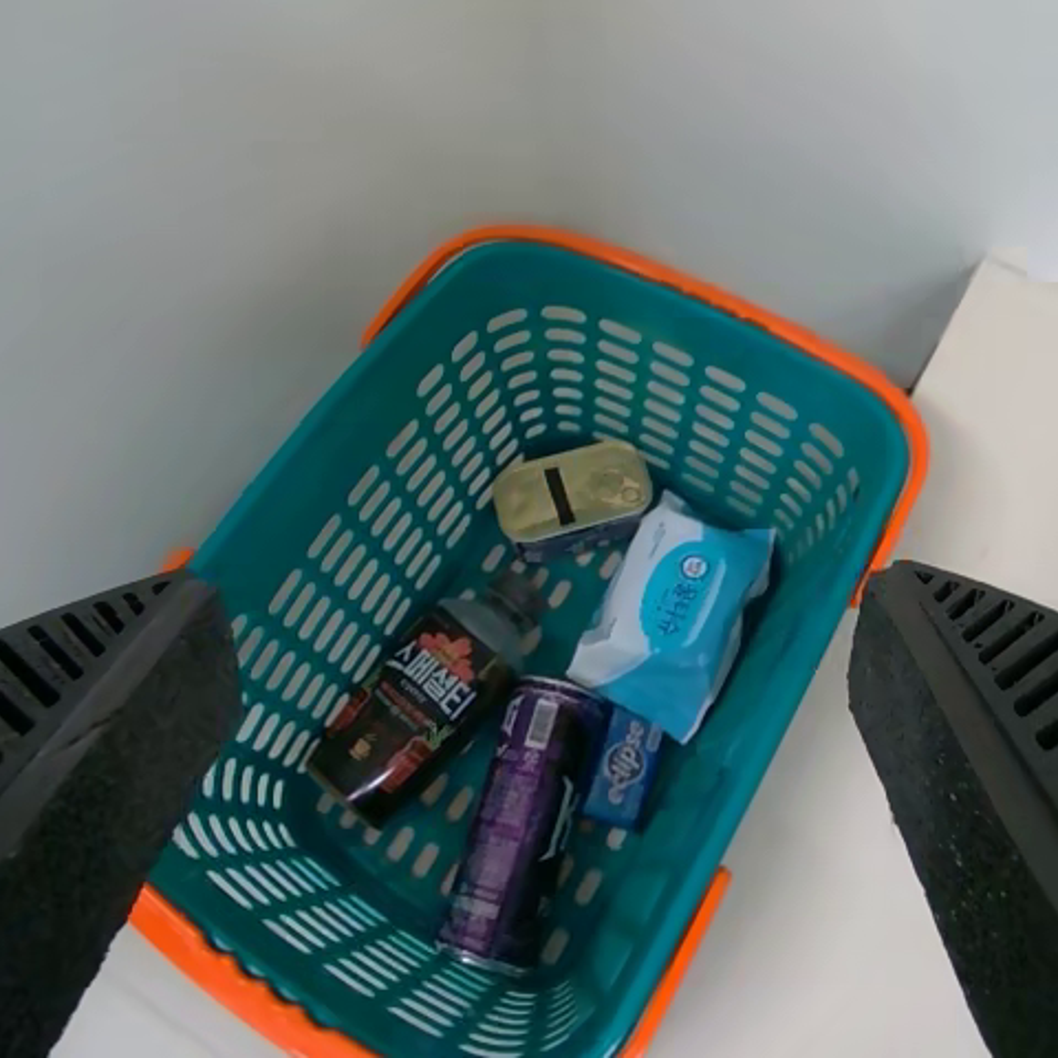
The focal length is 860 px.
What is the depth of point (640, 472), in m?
0.565
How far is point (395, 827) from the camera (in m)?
0.520
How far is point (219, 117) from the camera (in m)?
0.396
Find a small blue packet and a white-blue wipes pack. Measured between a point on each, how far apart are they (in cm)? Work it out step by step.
Small blue packet: at (631, 748), depth ≈ 51.5 cm
White-blue wipes pack: at (660, 644), depth ≈ 51.3 cm
Gap across the image ≈ 6.5 cm
Depth gap = 51.5 − 51.3 = 0.2 cm
Distance = √(gap across the image² + depth gap²) = √(6.5² + 0.2²) = 6.5 cm
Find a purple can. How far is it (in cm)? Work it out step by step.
Pixel: (508, 876)
Opposite edges: (483, 966), (564, 682)
Apparent size = √((564 − 483)² + (966 − 682)²) = 295 px
Actual size ≈ 15.2 cm
Distance from the camera = focal length × actual size / apparent size = 860 × 15.2 / 295 = 44.3 cm
